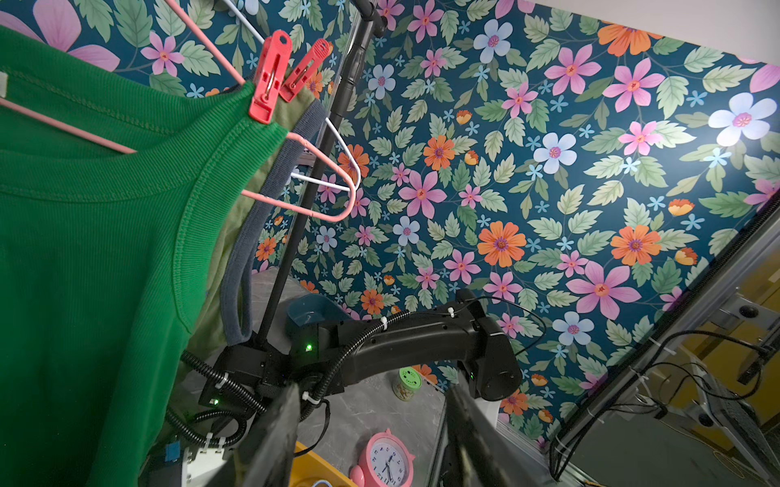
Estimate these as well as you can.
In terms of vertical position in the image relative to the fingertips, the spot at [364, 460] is further down.
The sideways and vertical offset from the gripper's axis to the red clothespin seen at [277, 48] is 6.7 cm left and 11.7 cm up.
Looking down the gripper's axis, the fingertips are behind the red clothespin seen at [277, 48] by 15.8 cm.
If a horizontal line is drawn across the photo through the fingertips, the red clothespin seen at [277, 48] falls above it.
